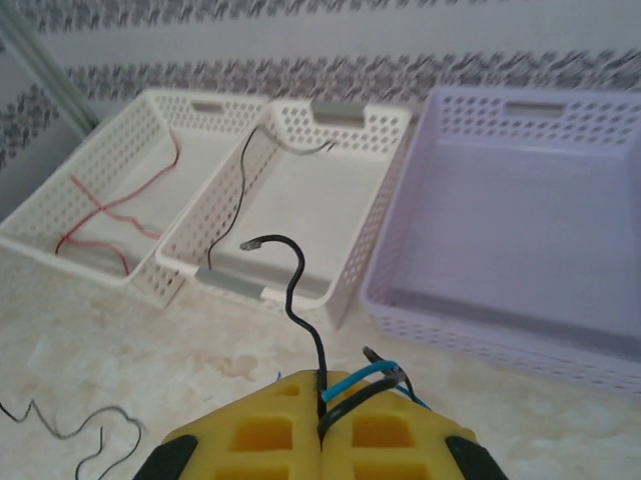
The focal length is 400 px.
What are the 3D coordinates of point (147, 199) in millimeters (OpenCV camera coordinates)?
(-270, -70, 612)

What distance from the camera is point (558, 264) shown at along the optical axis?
0.414m

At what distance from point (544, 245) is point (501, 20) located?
0.273 m

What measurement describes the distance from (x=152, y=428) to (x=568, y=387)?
1.298 ft

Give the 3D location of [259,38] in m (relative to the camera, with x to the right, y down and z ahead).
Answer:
(-0.090, -0.303, 0.576)

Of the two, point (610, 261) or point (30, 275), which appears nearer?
point (610, 261)

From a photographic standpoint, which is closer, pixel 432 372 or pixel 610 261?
pixel 432 372

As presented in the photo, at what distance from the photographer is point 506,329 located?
38.4 cm

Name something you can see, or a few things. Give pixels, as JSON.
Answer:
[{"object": "blue strand", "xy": [359, 378]}, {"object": "black strand", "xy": [291, 290]}]

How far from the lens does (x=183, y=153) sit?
66.6 centimetres

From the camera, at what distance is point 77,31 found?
2.171 feet

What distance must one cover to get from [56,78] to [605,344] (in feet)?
3.124

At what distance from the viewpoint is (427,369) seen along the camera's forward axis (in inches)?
14.89

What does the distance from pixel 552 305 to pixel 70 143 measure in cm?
90.2

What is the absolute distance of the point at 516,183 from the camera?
1.608 ft

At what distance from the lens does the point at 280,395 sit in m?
0.079

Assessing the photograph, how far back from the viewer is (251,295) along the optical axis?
1.247ft

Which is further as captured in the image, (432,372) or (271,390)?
(432,372)
